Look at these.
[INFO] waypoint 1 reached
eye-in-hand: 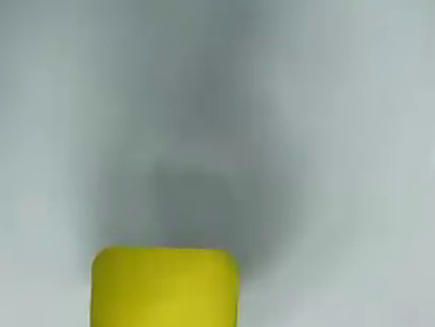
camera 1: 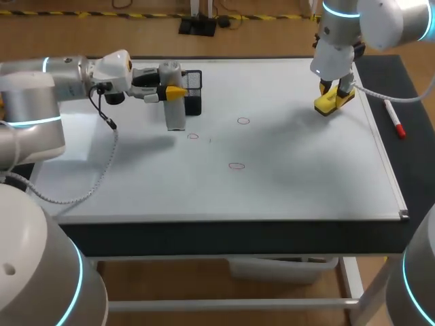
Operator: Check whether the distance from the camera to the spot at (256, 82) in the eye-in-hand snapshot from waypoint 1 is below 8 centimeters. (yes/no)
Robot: no
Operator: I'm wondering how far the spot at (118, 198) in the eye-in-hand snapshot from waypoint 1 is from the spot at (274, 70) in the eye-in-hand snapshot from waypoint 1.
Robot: 10.3 centimeters
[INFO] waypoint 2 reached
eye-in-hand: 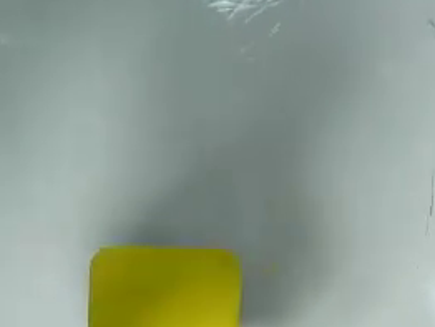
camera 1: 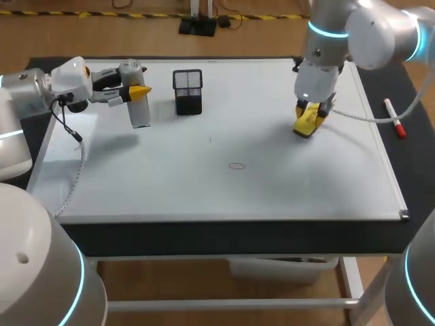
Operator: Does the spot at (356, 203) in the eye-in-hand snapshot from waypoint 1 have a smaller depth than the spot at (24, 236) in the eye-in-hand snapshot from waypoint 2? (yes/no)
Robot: no
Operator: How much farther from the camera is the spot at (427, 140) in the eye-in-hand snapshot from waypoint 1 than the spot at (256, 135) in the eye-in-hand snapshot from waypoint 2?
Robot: 2.9 centimeters
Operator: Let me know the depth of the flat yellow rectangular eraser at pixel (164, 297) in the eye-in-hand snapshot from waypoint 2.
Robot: 9.7 centimeters
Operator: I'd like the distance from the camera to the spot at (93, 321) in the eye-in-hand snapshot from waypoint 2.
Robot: 9.1 centimeters
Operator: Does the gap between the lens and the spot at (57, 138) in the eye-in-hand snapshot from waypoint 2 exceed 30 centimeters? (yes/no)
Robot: no
